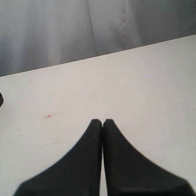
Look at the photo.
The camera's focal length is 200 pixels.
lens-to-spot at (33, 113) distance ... 0.500m
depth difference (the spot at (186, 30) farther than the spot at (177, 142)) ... 0.473m
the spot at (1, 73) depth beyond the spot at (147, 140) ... 0.532m
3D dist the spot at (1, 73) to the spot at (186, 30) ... 0.790m
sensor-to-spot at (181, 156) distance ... 0.307m
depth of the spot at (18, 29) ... 0.793m
